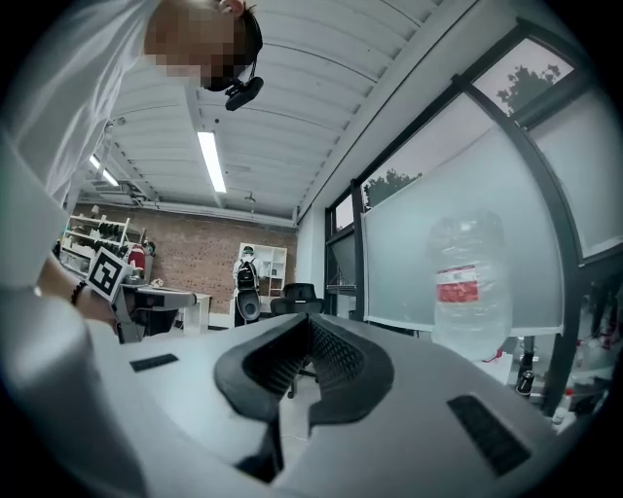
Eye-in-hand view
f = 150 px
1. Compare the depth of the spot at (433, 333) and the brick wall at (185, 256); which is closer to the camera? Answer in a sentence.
The nearer one is the spot at (433, 333).
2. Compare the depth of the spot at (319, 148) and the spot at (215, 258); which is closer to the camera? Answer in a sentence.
The nearer one is the spot at (319, 148).
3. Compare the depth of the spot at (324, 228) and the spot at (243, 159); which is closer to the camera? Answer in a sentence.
The nearer one is the spot at (243, 159).
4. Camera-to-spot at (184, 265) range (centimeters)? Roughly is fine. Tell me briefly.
261 cm.
